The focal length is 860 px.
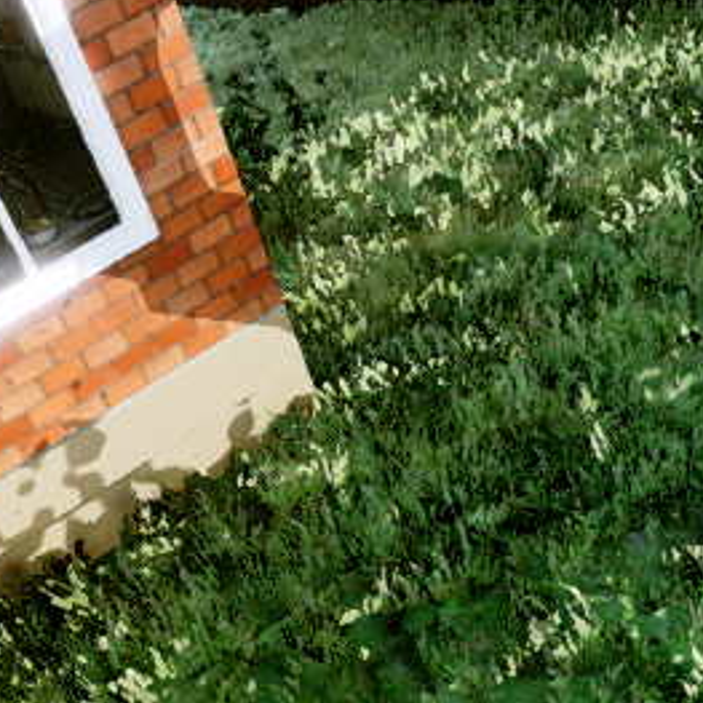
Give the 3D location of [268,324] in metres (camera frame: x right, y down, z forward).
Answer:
(-0.48, -0.13, 4.72)

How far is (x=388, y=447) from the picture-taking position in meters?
4.56

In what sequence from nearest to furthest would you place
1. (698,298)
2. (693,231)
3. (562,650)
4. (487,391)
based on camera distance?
1. (562,650)
2. (487,391)
3. (698,298)
4. (693,231)

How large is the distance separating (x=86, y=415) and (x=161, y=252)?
92 cm

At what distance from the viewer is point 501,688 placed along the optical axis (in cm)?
338

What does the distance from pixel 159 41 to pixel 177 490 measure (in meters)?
2.30

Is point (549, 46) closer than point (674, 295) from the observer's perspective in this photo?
No

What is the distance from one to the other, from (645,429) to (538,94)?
407 centimetres

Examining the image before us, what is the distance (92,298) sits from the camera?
159 inches

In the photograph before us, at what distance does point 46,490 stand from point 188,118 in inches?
78.4

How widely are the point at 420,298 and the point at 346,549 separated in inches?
82.8

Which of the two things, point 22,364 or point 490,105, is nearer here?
point 22,364

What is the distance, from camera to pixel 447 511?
410 cm

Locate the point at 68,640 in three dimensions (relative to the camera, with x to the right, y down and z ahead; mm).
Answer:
(-1420, 1457, 4009)

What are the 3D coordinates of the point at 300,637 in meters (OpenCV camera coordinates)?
(-0.23, 1.25, 3.67)

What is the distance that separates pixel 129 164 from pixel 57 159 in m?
1.56

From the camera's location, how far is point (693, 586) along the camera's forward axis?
3596 mm

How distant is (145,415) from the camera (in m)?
4.44

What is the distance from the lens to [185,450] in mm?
4658

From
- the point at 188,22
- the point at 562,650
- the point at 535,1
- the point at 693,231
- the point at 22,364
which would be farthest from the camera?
the point at 188,22

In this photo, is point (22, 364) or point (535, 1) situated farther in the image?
point (535, 1)

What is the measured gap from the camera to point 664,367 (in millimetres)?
4697

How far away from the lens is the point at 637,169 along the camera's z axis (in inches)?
245
